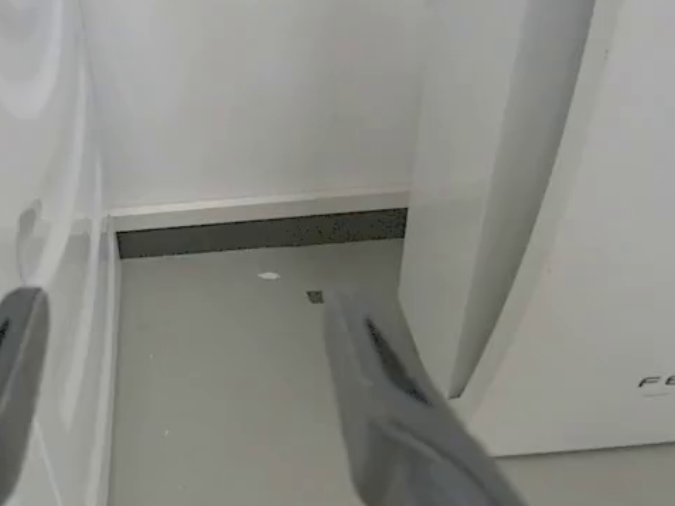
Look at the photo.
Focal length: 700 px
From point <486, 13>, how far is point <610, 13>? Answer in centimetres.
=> 10.0 centimetres
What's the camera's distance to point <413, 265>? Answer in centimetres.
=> 67.0 centimetres
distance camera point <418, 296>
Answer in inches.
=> 26.4 inches
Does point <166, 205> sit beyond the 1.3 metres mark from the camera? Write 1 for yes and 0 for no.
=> 0
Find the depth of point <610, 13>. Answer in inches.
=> 15.3 inches
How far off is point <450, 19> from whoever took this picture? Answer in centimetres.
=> 53.0 centimetres
